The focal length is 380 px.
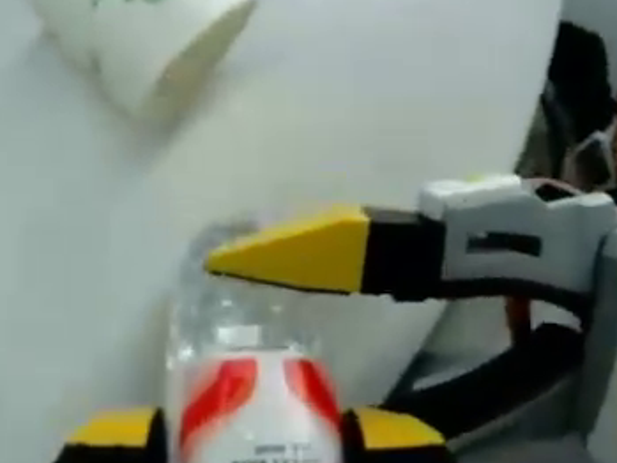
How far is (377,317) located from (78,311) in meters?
0.16

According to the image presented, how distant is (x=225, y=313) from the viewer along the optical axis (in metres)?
0.11

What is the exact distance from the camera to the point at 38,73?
12.8 cm

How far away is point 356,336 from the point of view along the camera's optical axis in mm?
211

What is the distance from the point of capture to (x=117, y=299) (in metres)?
0.15

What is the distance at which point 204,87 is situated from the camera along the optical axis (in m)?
0.17

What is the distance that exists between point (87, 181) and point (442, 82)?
0.26 metres

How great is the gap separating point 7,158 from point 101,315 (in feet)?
0.27

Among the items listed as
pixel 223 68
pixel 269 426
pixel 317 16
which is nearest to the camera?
pixel 269 426

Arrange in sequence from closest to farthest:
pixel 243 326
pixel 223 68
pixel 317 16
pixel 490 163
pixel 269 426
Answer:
1. pixel 269 426
2. pixel 243 326
3. pixel 223 68
4. pixel 317 16
5. pixel 490 163

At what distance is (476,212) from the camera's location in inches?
3.95

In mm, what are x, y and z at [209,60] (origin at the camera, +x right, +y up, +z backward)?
(-42, 79, -155)

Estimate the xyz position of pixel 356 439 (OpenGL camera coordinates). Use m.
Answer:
(0.015, -0.055, -0.089)

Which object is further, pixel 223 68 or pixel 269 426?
pixel 223 68

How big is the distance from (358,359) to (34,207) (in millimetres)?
189

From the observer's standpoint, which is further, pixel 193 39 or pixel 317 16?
pixel 317 16

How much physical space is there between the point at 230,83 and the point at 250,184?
0.176ft

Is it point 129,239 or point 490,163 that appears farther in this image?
point 490,163

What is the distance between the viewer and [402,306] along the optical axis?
0.759ft

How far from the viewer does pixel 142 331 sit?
0.15 meters

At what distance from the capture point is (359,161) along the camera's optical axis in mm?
218

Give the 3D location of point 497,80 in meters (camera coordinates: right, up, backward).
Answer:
(0.195, 0.152, -0.323)

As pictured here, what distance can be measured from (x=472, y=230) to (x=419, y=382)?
0.17m
